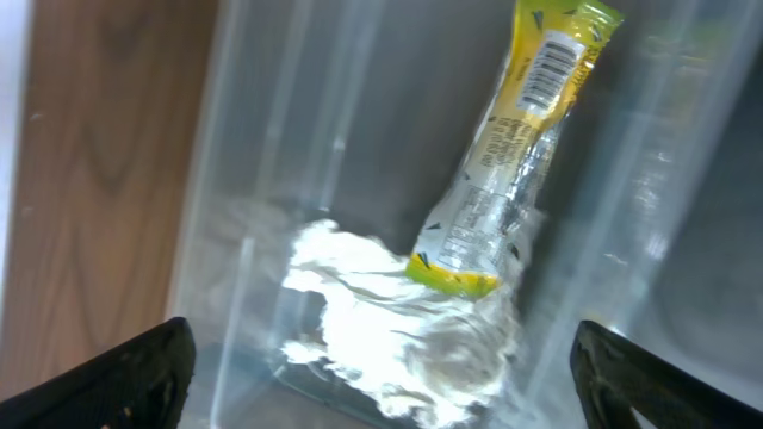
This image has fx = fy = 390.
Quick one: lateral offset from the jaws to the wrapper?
right by 4.1 centimeters

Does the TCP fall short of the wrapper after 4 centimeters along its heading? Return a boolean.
true

